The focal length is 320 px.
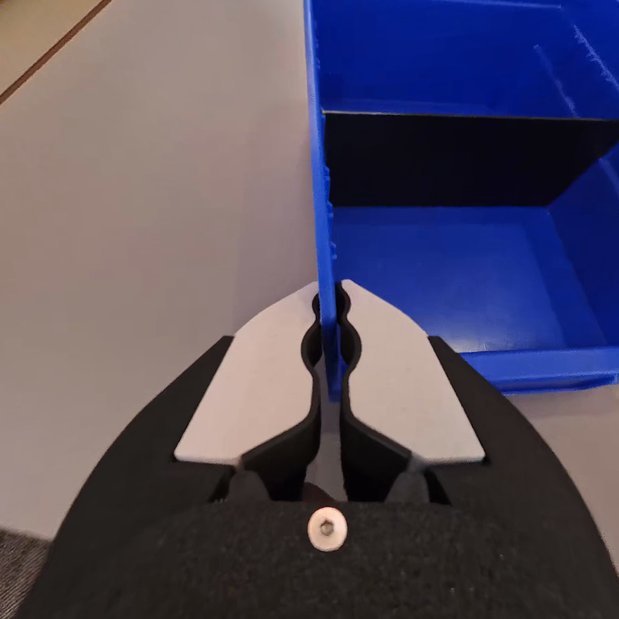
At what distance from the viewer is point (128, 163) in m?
0.264

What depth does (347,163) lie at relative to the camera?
205 mm

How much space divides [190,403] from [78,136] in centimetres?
30.4

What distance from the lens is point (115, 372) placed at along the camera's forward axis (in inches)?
7.64

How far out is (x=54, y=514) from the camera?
16.5cm

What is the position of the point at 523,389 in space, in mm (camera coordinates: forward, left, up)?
(160, -115, -42)

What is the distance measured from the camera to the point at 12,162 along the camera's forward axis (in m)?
0.262

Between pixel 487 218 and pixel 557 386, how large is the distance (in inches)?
5.56

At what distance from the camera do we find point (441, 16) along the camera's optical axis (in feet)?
0.791

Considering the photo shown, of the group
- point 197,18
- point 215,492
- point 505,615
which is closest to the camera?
point 505,615

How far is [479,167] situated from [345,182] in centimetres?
9.2

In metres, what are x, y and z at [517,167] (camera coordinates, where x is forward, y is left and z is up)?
(0.208, -0.145, 0.098)

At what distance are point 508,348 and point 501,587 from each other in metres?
0.188

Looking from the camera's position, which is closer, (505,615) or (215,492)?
(505,615)

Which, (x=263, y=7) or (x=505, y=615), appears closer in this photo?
(x=505, y=615)

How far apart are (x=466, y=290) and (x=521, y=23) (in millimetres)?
224

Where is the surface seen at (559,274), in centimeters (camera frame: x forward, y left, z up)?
(22.0, -18.6, 2.6)

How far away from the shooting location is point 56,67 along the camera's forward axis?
312 mm

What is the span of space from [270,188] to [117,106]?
6.48 inches

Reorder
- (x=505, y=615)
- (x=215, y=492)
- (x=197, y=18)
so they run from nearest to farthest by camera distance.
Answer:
(x=505, y=615) → (x=215, y=492) → (x=197, y=18)

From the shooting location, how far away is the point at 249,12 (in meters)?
0.364

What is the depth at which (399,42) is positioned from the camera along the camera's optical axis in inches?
10.12
